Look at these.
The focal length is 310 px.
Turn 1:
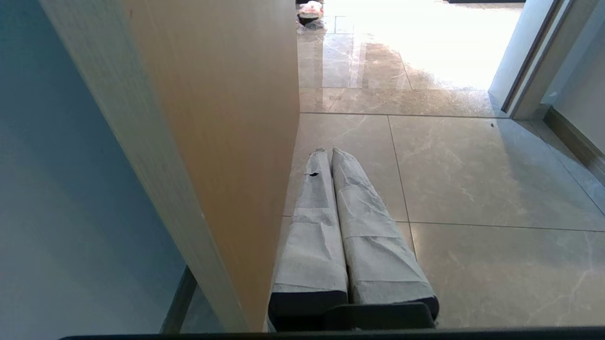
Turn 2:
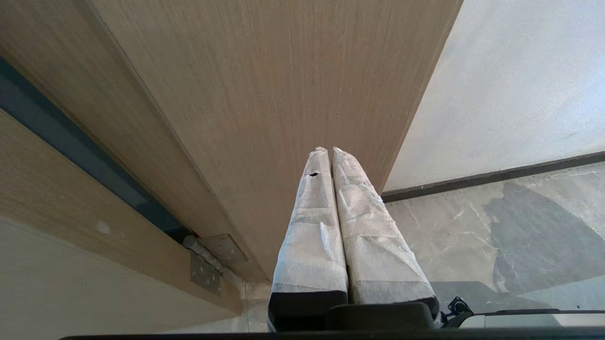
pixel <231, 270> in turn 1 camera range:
47.2cm
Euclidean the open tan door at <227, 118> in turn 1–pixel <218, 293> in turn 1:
27.8cm
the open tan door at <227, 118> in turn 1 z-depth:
42.9cm
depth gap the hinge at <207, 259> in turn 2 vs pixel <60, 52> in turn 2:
33.1cm
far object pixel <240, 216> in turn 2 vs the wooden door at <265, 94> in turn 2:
Pixel <240, 216> in turn 2
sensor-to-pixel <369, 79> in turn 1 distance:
166.5cm
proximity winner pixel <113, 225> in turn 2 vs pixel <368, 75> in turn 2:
Pixel <368, 75> in turn 2
